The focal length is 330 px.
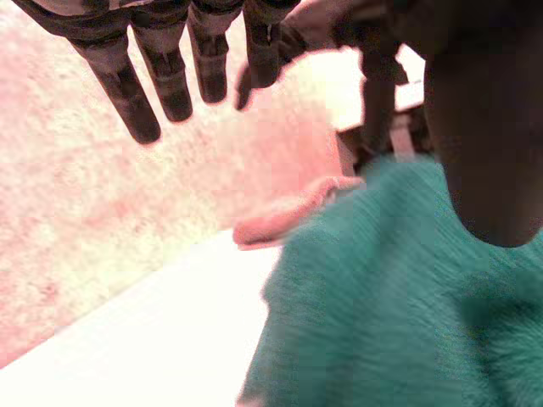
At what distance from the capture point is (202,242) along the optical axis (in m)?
0.87

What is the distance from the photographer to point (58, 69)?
655mm

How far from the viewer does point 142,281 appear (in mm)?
711

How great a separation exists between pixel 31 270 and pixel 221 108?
26.46 inches

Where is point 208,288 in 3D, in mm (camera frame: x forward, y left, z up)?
(502, 97, -124)

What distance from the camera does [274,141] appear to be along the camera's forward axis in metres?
1.23

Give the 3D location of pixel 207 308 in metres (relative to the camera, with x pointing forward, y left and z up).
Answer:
(0.432, 0.084, -0.132)

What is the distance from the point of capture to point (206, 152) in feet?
3.08

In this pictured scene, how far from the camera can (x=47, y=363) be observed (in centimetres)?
45.5

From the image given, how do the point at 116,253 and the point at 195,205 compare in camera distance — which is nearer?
the point at 116,253

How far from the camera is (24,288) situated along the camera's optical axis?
54.6cm

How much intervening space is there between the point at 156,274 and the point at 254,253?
26.3 centimetres

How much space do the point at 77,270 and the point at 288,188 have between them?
0.78 meters

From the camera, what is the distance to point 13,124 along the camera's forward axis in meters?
0.58

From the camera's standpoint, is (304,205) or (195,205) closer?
(304,205)

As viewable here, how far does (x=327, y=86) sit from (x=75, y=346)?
1597mm

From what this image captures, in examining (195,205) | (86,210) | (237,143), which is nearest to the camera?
(86,210)

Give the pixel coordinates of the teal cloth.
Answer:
(382, 313)
